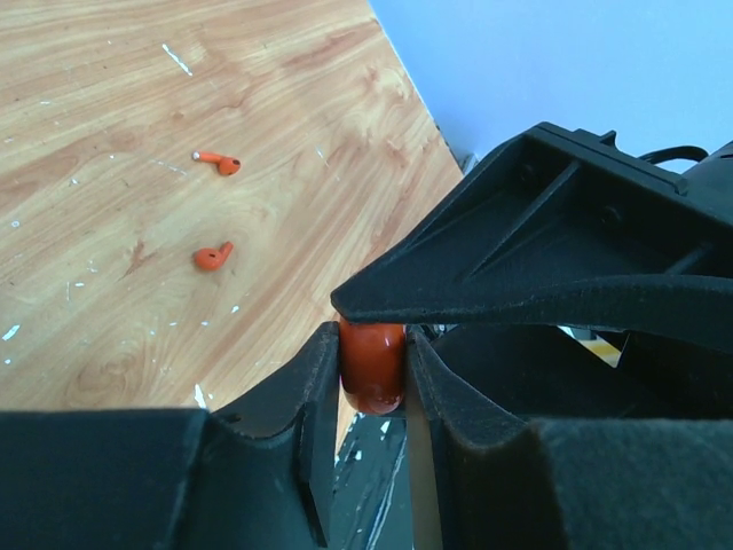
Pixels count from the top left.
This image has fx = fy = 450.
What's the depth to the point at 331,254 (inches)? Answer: Approx. 15.9 in
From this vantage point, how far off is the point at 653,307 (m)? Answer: Approx. 0.101 m
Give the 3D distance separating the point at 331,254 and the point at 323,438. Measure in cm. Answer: Approx. 30.8 cm
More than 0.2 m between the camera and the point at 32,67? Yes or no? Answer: Yes
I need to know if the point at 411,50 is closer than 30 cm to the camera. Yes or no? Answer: No
